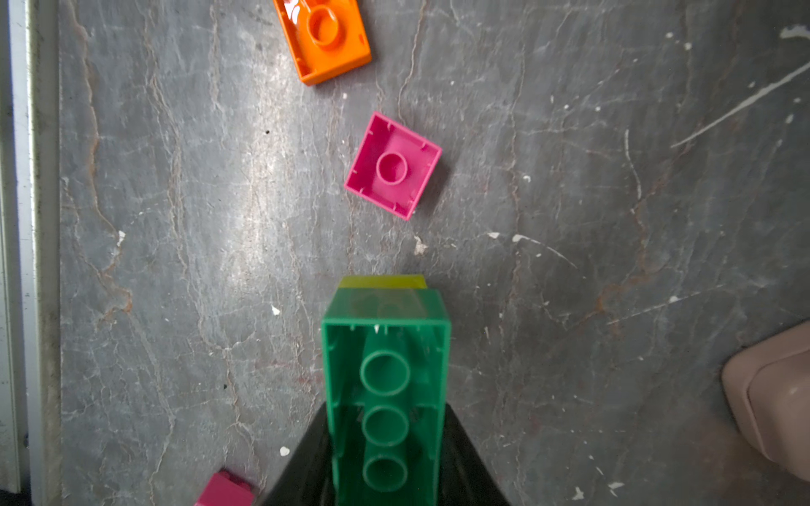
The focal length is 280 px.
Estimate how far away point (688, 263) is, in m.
0.149
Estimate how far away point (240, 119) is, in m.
0.138
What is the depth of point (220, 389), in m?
0.182
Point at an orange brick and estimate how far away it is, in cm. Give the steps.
Location: (325, 32)
Edge pixels: (288, 44), (361, 19)
Apparent size = √((361 − 288)² + (44 − 19)²) = 77 px
True size ≈ 3.2 cm
Distance = focal length × true size / apparent size = 280 × 3.2 / 77 = 11.6 cm
